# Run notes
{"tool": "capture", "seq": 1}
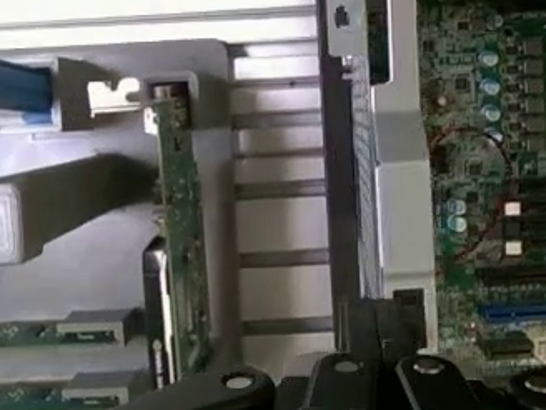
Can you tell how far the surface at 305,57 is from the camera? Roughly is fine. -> 14 inches
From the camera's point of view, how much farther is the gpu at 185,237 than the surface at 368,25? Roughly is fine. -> 4 inches
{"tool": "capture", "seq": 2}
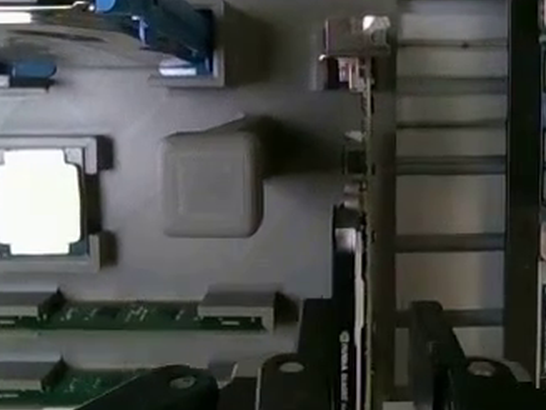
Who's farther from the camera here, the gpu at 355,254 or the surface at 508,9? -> the surface at 508,9
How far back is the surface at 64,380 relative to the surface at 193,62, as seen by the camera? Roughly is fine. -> 2 inches
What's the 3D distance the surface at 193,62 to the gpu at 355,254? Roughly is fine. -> 5 inches
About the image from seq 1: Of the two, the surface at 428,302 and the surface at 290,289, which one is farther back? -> the surface at 290,289
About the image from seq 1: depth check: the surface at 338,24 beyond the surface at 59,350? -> nope
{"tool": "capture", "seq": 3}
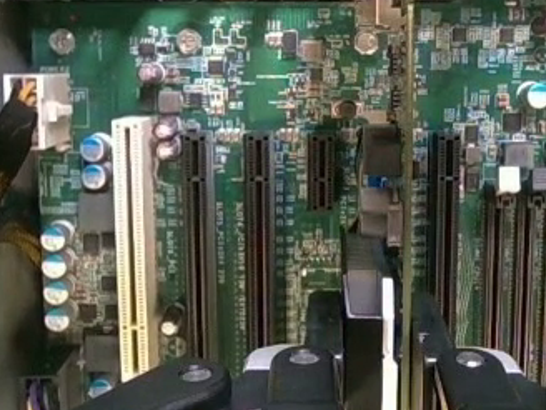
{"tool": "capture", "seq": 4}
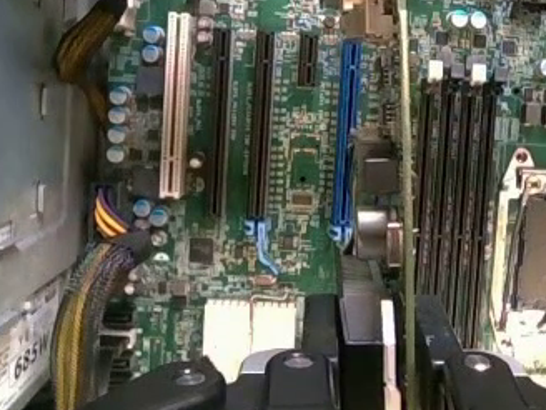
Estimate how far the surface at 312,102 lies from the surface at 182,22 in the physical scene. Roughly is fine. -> 3 inches
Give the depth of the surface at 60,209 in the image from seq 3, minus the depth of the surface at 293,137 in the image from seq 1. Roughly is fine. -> -6 inches
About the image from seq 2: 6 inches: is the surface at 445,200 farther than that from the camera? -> yep
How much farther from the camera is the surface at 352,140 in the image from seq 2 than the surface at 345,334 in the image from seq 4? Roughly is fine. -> 6 inches
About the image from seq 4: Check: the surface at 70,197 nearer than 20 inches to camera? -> yep
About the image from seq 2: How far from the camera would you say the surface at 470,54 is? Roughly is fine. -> 12 inches
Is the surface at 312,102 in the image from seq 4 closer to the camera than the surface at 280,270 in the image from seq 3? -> nope
